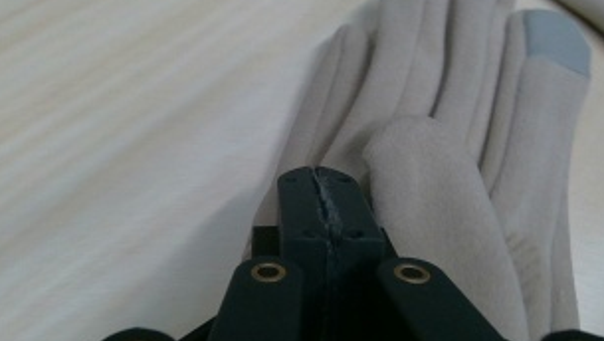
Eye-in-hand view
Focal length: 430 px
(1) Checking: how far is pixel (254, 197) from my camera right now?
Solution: Pixel (254, 197) sits about 4.8in away.
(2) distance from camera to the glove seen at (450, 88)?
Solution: Roughly 4.7in from the viewpoint.
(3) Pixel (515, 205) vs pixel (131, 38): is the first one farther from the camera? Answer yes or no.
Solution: No
